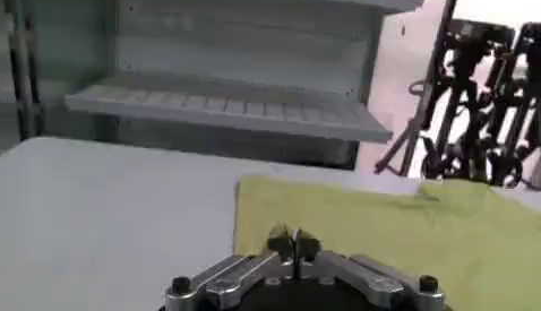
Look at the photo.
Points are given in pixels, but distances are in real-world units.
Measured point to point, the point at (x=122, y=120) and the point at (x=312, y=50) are 0.73 meters apart.
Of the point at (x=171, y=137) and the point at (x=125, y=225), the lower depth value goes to the point at (x=125, y=225).
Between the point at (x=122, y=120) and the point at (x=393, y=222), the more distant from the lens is the point at (x=122, y=120).
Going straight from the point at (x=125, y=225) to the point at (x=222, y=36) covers 1.01 meters.
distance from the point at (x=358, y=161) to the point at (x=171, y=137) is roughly 0.71 meters
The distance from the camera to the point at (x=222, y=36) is 1.29 meters.
